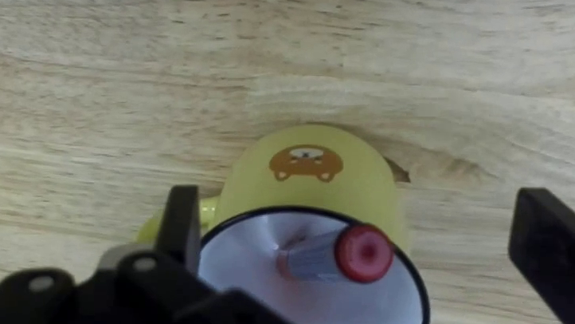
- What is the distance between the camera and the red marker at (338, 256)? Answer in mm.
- 186 mm from the camera.
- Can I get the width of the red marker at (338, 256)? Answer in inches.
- About 0.6 in.
